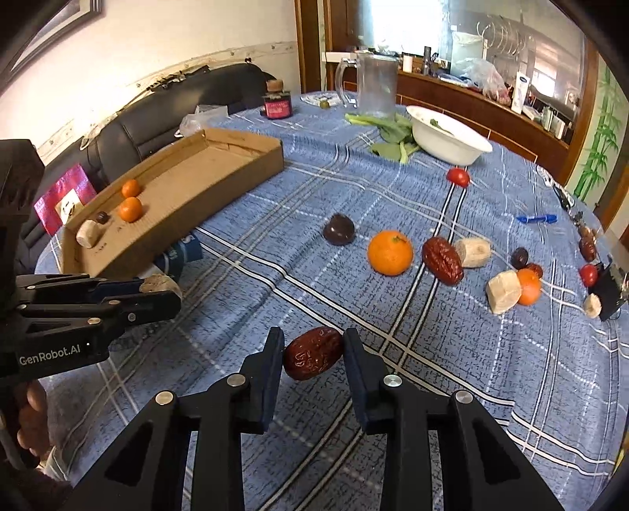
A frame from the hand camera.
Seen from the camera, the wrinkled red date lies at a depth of 0.107 m.
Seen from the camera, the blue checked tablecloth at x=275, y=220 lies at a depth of 0.230 m.
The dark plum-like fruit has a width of 0.027 m.
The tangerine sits 0.170 m from the camera.
